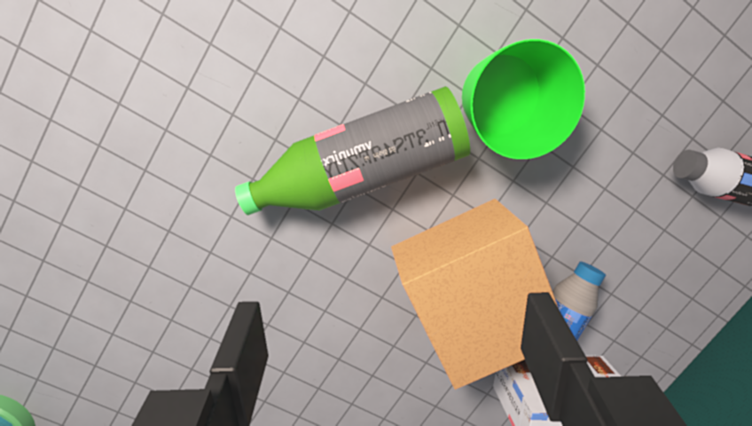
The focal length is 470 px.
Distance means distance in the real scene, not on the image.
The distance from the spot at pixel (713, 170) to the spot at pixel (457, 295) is 0.29 meters.
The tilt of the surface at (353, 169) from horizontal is 3°.
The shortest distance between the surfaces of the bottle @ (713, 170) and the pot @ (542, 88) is 0.16 meters.
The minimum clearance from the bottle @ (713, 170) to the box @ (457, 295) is 0.18 meters.
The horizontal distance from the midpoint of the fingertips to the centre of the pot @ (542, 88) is 0.16 meters.
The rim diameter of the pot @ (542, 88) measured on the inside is 0.10 meters.
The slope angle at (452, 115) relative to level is 21°.
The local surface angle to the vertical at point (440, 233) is 0°.
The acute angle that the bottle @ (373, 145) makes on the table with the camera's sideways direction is 20°.
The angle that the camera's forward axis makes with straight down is 19°.
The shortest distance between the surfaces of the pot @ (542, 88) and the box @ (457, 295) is 0.06 meters.
